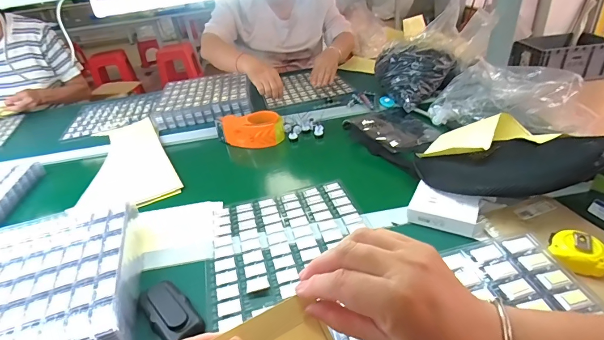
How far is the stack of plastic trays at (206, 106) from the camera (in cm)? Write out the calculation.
Opposite edges: (150, 115), (248, 99)
Actual span ≈ 29.7 cm
Span in the image = √((248 - 150)² + (115 - 99)²) = 99 px
Focal length ≈ 350 px
Depth = focal length · actual span / span in the image = 350 · 29.7 / 99 = 105.0 cm
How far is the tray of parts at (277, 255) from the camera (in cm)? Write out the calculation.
Opposite edges: (207, 288), (356, 208)
Actual span ≈ 27.3 cm
Span in the image = √((356 - 207)² + (288 - 208)²) = 169 px
Depth = focal length · actual span / span in the image = 350 · 27.3 / 169 = 56.5 cm
